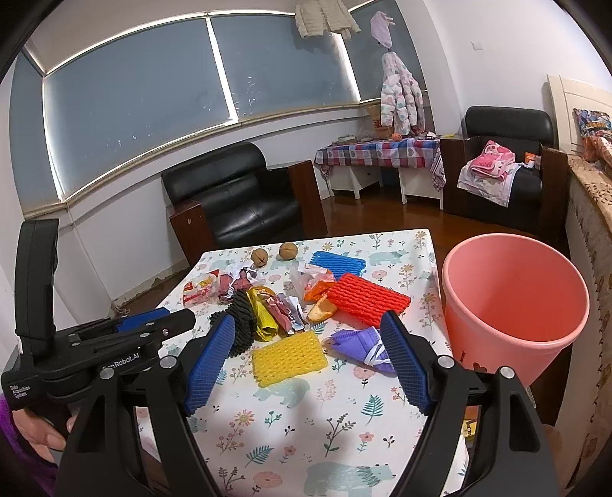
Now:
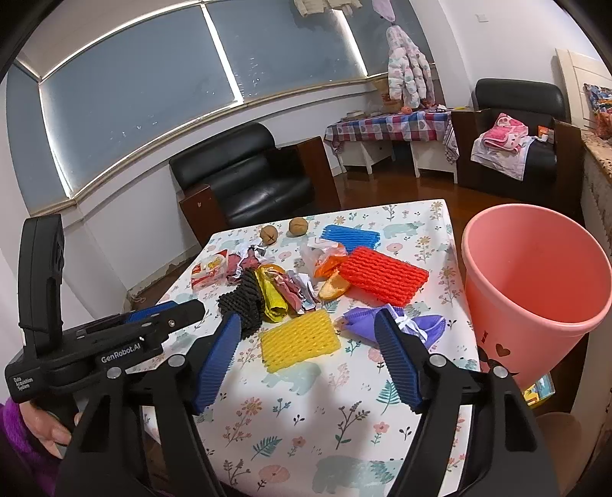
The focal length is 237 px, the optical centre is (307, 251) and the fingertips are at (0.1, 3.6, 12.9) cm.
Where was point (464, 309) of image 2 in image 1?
[443, 332]
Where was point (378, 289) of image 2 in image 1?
[363, 313]
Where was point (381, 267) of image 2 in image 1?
[366, 293]
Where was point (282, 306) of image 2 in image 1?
[273, 326]
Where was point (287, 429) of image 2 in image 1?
[278, 439]
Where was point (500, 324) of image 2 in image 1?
[477, 345]
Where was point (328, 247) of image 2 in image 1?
[317, 273]
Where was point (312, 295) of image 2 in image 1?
[301, 317]
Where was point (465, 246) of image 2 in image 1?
[445, 274]
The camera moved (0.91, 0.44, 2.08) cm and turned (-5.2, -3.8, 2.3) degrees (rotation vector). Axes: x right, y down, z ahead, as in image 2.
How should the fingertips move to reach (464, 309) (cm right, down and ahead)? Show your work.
Same point in image 1: (443, 332)
Lens distortion: too large to triangulate
Depth ≈ 18.8 cm
Right of the camera ≈ 15.4 cm
Down from the camera ≈ 5.7 cm
From the fingertips = (right, down, depth) − fingertips = (15.4, 5.7, 18.8) − (0.1, 3.6, 12.9) = (15.3, 2.1, 5.9) cm
Would closing now pinch that exact spot? no
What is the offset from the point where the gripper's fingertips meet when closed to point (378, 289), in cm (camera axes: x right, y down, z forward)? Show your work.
Same point in image 1: (363, 313)
Lens distortion: small
Without the rotation = (363, 313) rotated by (5.2, 3.8, -2.3) degrees = (381, 289)
Shift in x = 381 − 378 = 3 px, too small to triangulate
Depth ≈ 23.7 cm
Right of the camera ≈ 7.4 cm
Down from the camera ≈ 4.0 cm
From the fingertips = (right, down, depth) − fingertips = (7.4, 4.0, 23.7) − (0.1, 3.6, 12.9) = (7.3, 0.4, 10.8) cm
Would closing now pinch that exact spot? no
